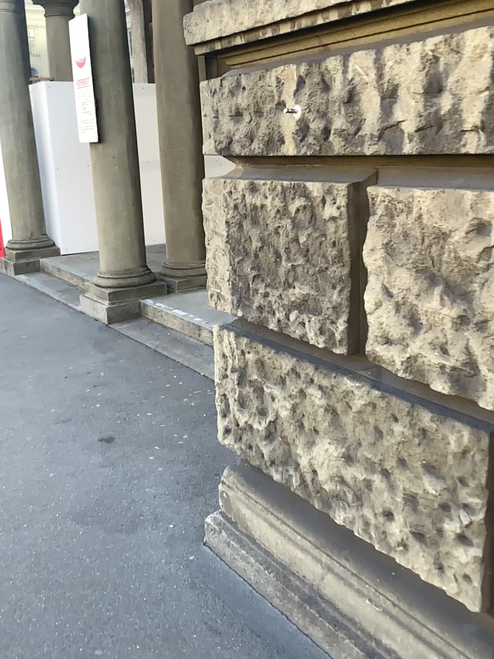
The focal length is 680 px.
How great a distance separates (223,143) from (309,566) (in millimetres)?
1337

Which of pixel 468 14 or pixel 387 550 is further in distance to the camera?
pixel 387 550

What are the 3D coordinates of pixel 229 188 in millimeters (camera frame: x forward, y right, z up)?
(2160, -56, 449)

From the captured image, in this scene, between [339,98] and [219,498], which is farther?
[219,498]

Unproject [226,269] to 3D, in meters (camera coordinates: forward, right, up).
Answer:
(2.24, -0.07, 0.20)

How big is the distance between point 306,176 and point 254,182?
23 cm

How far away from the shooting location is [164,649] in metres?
2.09

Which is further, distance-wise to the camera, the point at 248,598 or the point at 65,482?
the point at 65,482

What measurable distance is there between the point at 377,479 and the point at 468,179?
803mm

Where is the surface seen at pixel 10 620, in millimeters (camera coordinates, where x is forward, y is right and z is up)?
(2271, -772, -948)

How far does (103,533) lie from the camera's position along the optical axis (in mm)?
2730

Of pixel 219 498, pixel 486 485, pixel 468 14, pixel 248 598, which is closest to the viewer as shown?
pixel 468 14

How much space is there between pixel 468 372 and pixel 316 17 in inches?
37.0

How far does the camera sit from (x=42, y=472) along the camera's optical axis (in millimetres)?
3278

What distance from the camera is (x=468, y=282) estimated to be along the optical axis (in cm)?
142

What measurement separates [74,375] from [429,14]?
373cm

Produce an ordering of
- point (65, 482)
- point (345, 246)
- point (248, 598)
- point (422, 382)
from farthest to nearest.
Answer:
1. point (65, 482)
2. point (248, 598)
3. point (345, 246)
4. point (422, 382)

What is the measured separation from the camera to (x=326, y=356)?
190 centimetres

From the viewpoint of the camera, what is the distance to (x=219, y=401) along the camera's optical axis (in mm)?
2396

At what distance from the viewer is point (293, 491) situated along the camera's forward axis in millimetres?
2211

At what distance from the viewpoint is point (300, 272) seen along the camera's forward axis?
1.92 metres

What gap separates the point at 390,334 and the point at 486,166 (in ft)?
1.49

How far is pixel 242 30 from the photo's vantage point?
1897mm
